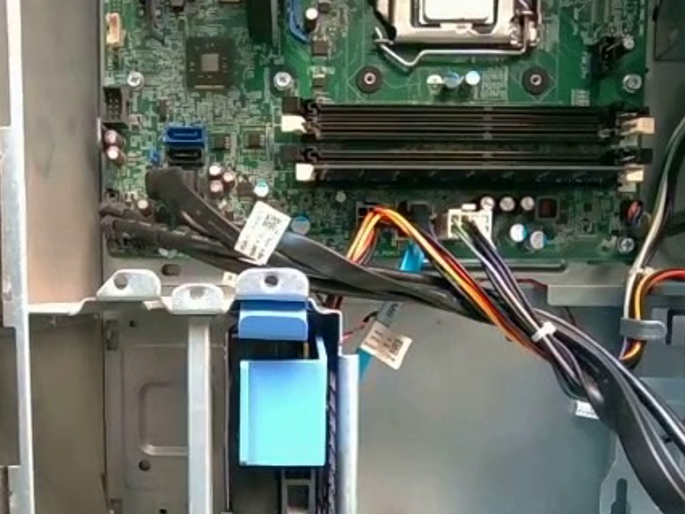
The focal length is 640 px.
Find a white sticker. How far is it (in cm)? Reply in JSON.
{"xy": [266, 224], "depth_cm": 22.1}
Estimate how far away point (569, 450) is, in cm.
32.0
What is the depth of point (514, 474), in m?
0.321
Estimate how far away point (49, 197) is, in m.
0.226
